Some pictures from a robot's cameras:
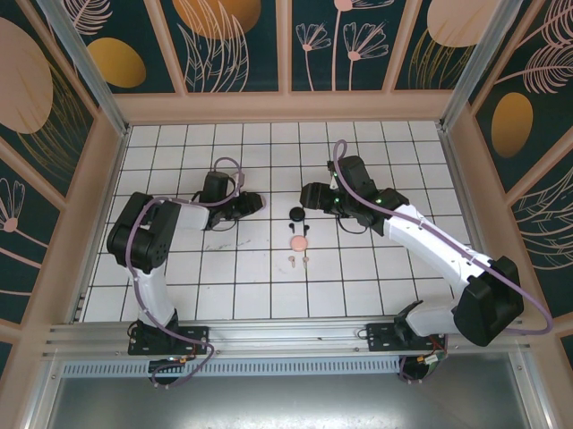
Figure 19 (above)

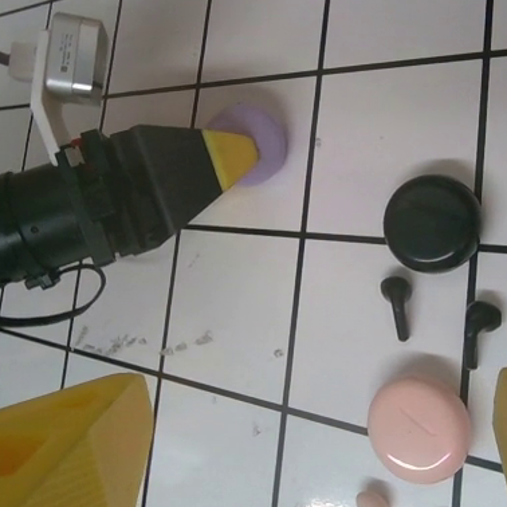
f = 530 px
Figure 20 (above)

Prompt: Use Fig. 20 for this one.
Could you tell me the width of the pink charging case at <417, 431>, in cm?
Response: 4.7 cm

